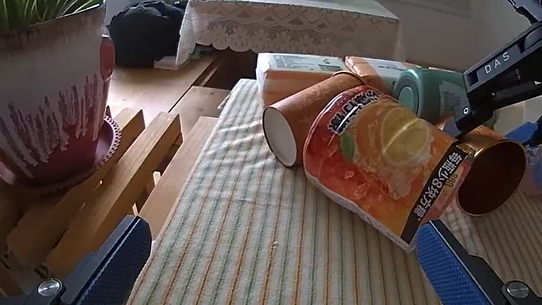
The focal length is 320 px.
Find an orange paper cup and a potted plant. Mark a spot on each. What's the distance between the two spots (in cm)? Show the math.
Orange paper cup: pixel (287, 121), depth ≈ 24.9 cm
Potted plant: pixel (33, 54), depth ≈ 16.8 cm
Offset in the image plane ≈ 17.9 cm
Depth offset = 24.9 − 16.8 = 8.1 cm
Straight-line distance = √(offset in the image plane² + depth offset²) = √(17.9² + 8.1²) = 19.6 cm
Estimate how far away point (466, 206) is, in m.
0.233
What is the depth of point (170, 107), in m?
0.990
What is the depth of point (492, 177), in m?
0.235
